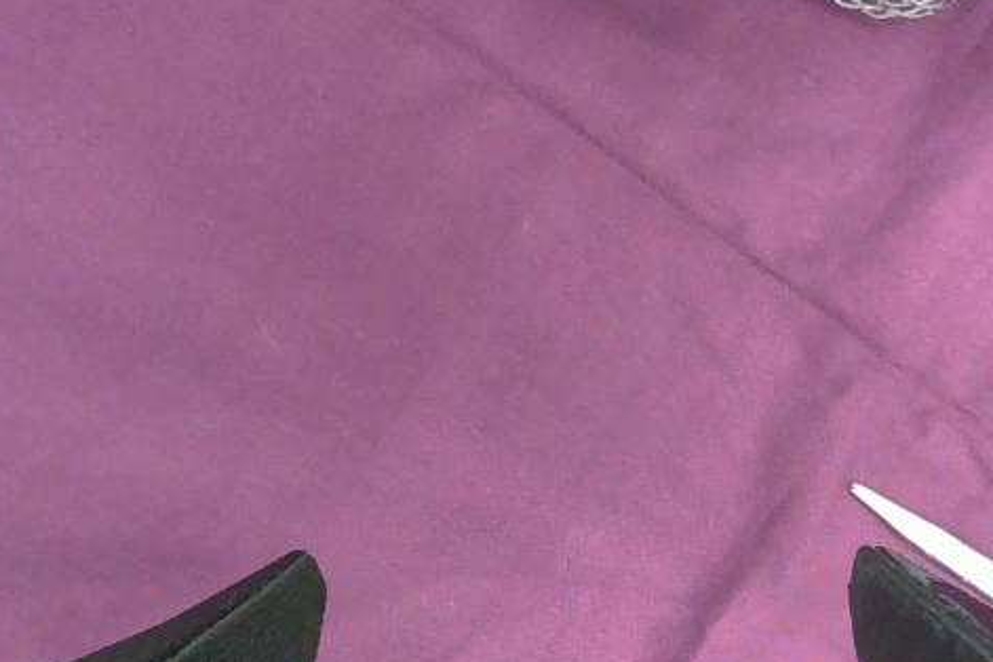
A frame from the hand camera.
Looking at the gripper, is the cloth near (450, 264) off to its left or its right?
Left.
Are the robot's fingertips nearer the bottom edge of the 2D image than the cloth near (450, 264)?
Yes.
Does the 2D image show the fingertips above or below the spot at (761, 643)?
Above.
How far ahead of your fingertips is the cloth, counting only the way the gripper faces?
~105 mm.
